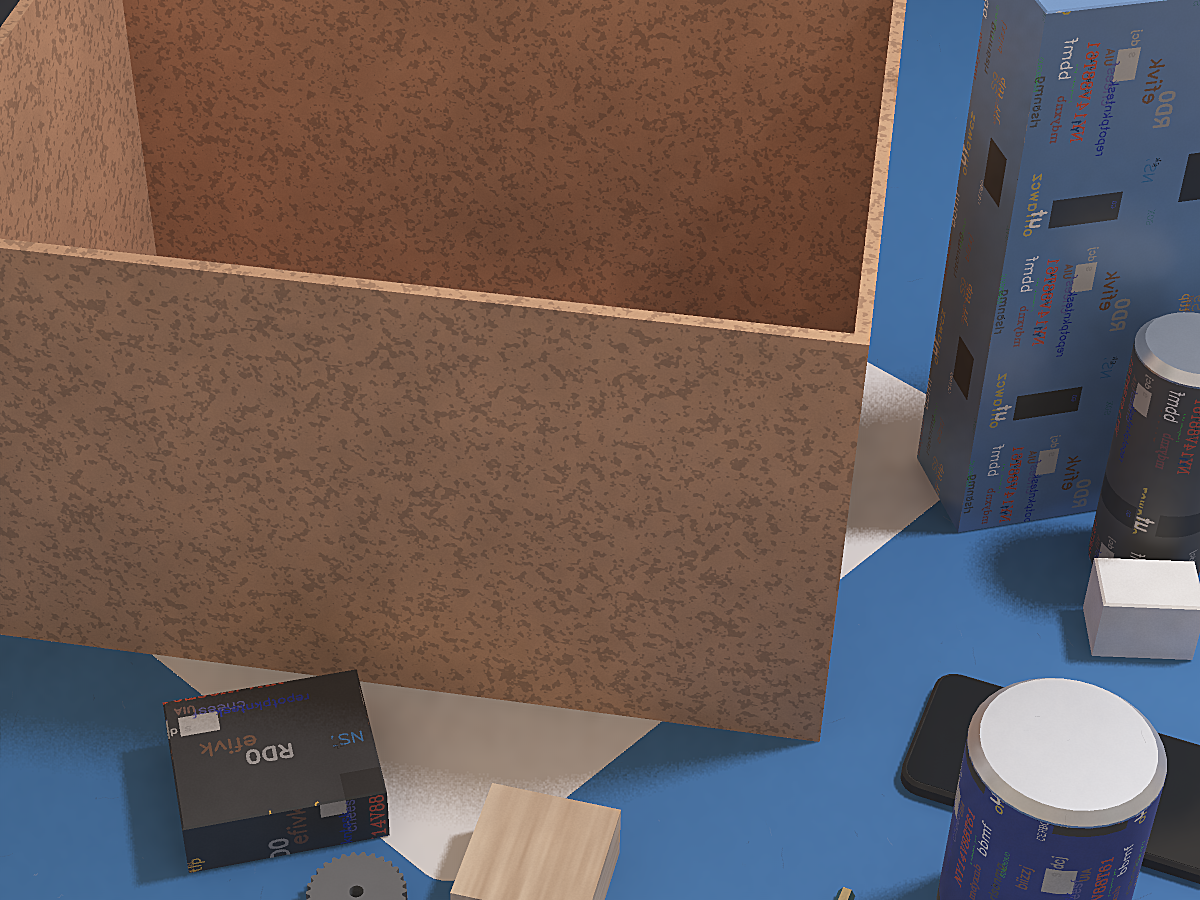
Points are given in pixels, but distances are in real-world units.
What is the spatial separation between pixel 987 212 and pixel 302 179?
0.390 m

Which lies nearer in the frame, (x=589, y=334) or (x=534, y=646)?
(x=589, y=334)

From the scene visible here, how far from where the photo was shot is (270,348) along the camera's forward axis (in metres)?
0.877

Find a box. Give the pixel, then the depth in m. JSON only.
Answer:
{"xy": [275, 770], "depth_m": 0.916}

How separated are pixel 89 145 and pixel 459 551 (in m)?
0.327

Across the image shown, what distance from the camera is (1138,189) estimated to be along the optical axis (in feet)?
3.166

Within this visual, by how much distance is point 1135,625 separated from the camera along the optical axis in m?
1.001

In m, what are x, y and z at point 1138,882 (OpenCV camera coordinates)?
(0.223, 0.179, 0.917)

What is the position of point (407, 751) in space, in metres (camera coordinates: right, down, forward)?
(-0.084, 0.131, 0.964)

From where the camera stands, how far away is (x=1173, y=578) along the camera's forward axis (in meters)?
1.007

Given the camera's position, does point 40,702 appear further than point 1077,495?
No

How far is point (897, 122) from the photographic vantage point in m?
1.361

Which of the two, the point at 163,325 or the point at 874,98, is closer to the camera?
the point at 163,325

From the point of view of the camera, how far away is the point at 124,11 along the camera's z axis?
113.5cm

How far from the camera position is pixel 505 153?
3.786 feet

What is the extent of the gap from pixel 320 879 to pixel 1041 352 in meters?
0.400

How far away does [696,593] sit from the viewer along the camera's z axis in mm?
927

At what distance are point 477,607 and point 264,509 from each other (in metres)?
0.100
